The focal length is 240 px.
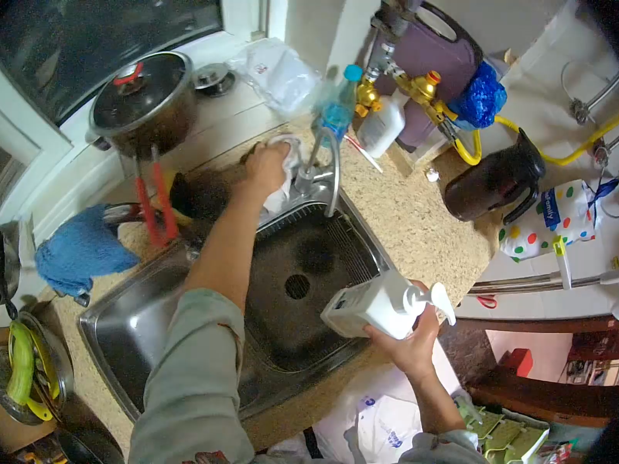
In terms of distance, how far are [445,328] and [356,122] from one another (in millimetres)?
1289

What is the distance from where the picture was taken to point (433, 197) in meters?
0.567

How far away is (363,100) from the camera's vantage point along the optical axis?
17.01 inches

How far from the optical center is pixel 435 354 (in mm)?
1129

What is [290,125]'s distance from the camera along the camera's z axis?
19.83 inches

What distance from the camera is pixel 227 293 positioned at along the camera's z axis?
281 mm

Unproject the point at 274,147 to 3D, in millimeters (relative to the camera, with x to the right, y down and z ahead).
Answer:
(-68, -167, 449)

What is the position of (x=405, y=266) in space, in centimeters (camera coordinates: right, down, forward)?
(22.0, 7.8, 51.2)

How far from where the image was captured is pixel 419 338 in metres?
0.284

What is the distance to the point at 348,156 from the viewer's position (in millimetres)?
548

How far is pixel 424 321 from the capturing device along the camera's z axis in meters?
0.292

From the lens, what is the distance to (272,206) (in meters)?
0.517

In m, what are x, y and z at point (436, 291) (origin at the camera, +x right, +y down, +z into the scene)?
(0.143, 0.066, 0.236)
